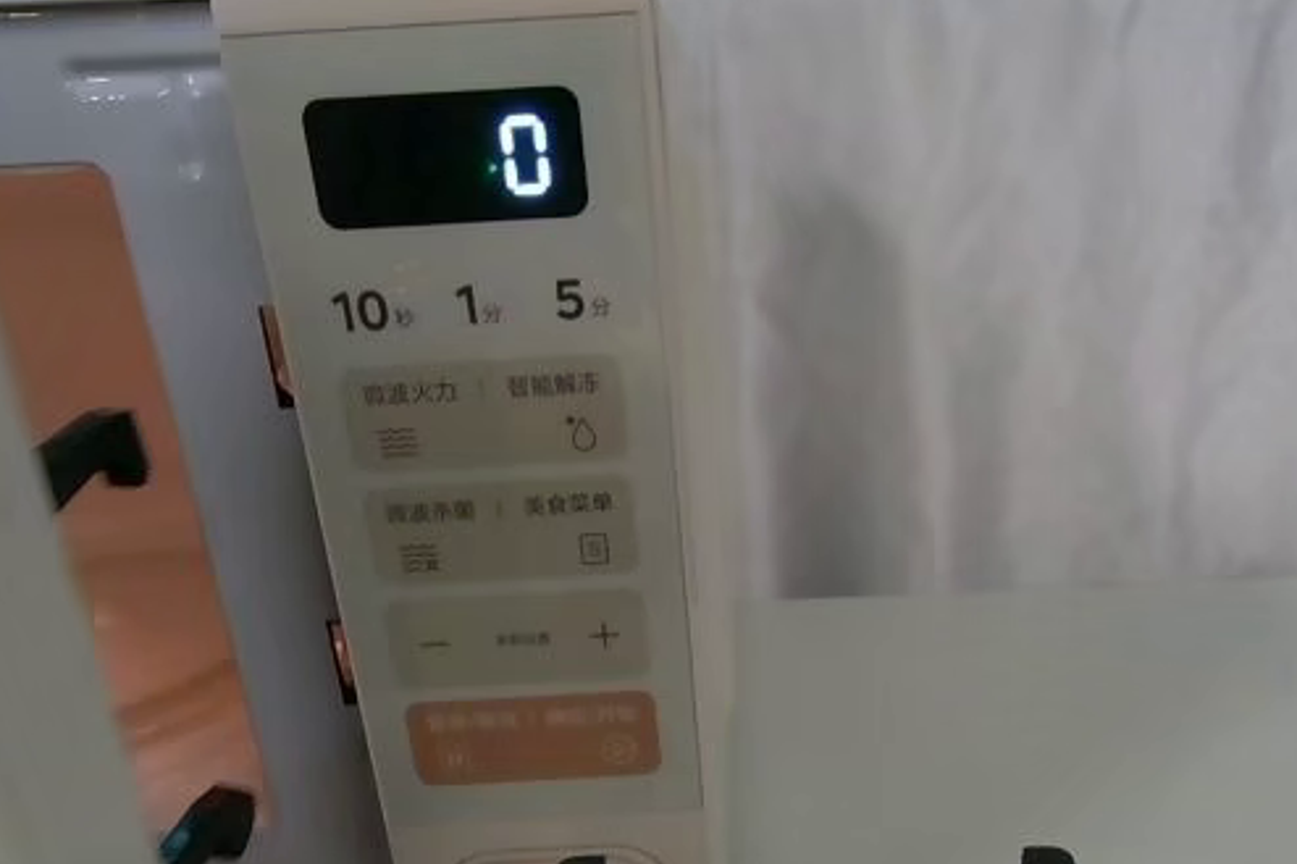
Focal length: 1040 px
I'm about to grab the display. How wide is it? Answer: 2.3 cm
